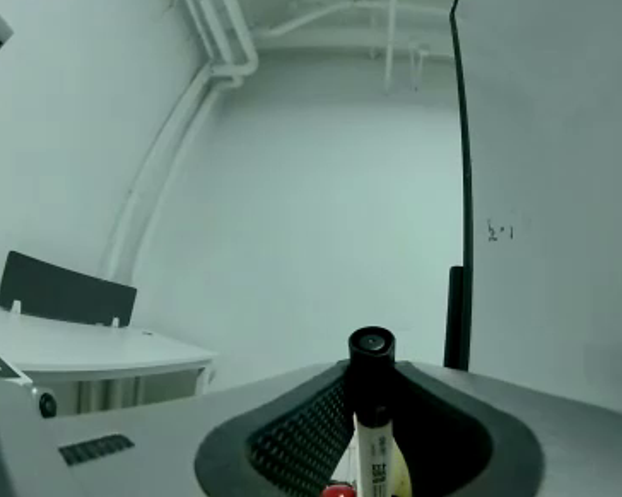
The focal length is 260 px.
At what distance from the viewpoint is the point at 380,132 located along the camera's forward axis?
177.4 cm

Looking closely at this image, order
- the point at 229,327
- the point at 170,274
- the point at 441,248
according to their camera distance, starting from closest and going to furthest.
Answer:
the point at 441,248 < the point at 229,327 < the point at 170,274

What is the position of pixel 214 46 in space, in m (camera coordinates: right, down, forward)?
(-0.881, -1.634, 1.807)

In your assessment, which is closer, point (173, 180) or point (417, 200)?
point (417, 200)

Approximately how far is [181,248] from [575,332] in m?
2.06

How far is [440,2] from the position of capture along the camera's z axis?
143.2 cm

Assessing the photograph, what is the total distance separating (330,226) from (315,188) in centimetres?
29.8

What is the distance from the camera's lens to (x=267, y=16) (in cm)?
190.8

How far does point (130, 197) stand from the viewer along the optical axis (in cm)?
160.9

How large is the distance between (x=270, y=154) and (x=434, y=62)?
1.74 meters

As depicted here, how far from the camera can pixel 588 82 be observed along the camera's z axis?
82mm

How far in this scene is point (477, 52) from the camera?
0.25 m

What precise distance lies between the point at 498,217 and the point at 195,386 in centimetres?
184.3

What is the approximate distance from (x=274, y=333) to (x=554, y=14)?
1.69 m

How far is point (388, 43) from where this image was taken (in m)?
1.56

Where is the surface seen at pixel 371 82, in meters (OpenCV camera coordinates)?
(0.472, -1.430, 1.926)

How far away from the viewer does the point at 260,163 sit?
6.230 feet

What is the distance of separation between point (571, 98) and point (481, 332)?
21.1 centimetres

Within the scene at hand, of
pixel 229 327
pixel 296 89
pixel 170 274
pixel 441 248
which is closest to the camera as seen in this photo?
pixel 441 248

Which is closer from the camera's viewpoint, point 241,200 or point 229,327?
point 229,327

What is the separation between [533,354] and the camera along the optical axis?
0.418 ft

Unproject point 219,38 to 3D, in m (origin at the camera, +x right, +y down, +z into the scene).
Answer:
(-0.792, -1.599, 1.670)

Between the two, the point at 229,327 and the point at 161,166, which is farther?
the point at 161,166
